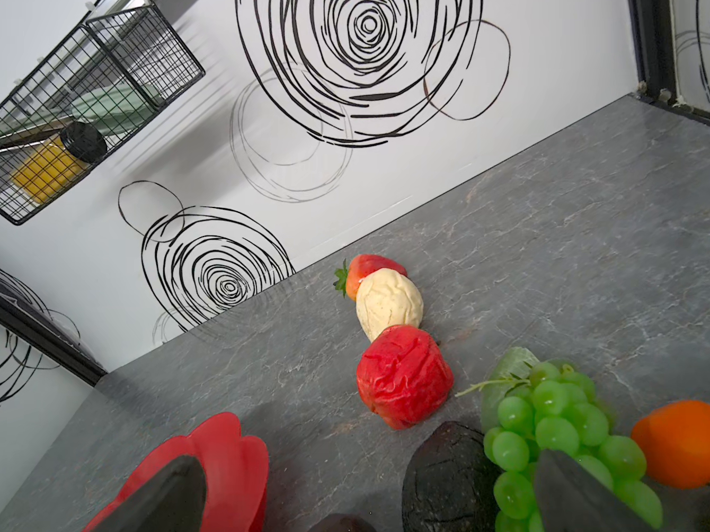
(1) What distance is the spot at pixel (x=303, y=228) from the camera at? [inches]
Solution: Roughly 25.7 inches
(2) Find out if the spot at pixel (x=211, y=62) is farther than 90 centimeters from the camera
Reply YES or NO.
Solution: NO
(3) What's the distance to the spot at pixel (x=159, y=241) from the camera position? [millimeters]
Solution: Roughly 703 millimeters
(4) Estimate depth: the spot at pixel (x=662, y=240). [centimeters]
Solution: Roughly 28.0 centimeters
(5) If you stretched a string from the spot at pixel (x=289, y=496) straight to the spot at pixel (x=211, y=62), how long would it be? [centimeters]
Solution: Roughly 53.3 centimeters
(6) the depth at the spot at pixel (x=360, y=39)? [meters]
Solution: Roughly 0.491 meters
